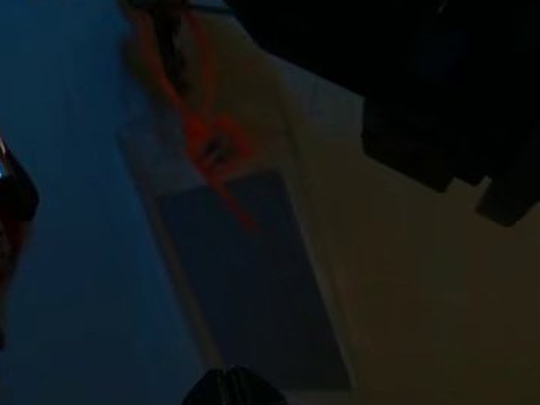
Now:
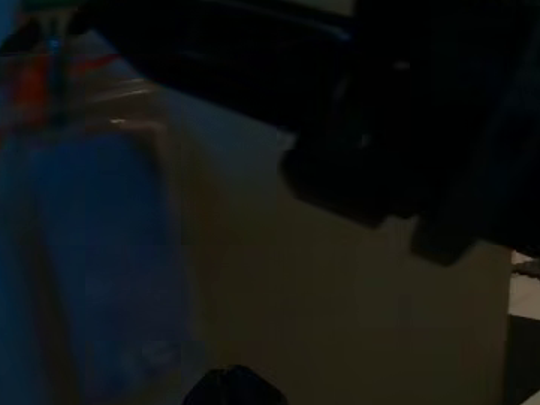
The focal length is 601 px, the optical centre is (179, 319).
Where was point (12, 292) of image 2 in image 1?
[115, 305]
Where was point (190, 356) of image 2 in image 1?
[272, 373]
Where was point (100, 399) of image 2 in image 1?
out of view
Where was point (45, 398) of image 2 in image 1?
out of view
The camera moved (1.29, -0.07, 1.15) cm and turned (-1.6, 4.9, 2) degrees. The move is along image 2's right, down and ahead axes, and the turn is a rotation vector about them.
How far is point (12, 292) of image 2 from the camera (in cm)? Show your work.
In image 1: (115, 305)
Lens distortion: small
Without the rotation = (115, 305) rotated by (1.6, -4.9, -2) degrees = (62, 291)
Shift in x = 62 - 12 = 50 px
Pixels from centre = 62 - 179 = -117 px
Depth = (focal length * move right - pixels from centre * move ahead) / shift = (601 * 1.29 - (-117) * 1.15) / 50 = (775.29 - (-134.55)) / 50 = 909.84 / 50 = 18.2 cm
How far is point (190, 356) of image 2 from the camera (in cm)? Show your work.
In image 1: (272, 373)
Lens distortion: small
Without the rotation = (272, 373) rotated by (1.6, -4.9, -2) degrees = (221, 353)
Shift in x = 221 - 190 = 31 px
Pixels from centre = 221 - 179 = 42 px
Depth = (focal length * move right - pixels from centre * move ahead) / shift = (601 * 1.29 - 42 * 1.15) / 31 = (775.29 - 48.3) / 31 = 726.99 / 31 = 23.5 cm
